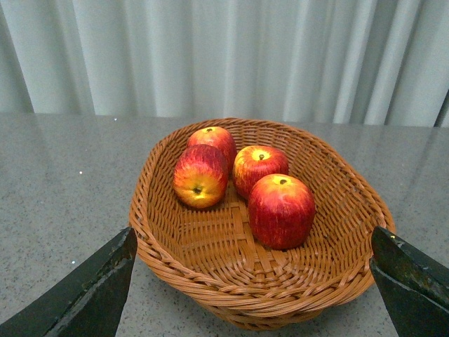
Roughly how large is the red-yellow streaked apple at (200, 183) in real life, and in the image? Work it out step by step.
True size ≈ 7.5 cm
Opposite edges: (200, 144), (200, 208)
Apparent size = 208 − 144 = 64 px
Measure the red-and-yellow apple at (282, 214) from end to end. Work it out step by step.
True size ≈ 7.4 cm
Opposite edges: (282, 174), (282, 248)
Apparent size = 248 − 174 = 74 px
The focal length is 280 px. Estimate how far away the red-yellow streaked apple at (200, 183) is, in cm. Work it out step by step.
Depth = focal length × true size / apparent size = 280 × 7.5 / 64 = 32.8 cm
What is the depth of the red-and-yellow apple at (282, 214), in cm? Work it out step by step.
Depth = focal length × true size / apparent size = 280 × 7.4 / 74 = 28.0 cm
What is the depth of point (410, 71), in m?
0.621
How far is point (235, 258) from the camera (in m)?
0.274
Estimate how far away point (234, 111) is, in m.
0.671
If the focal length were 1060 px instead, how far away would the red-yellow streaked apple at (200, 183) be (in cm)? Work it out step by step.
Depth = focal length × true size / apparent size = 1060 × 7.5 / 64 = 124.2 cm
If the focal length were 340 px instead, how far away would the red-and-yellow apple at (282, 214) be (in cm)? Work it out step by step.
Depth = focal length × true size / apparent size = 340 × 7.4 / 74 = 34.0 cm
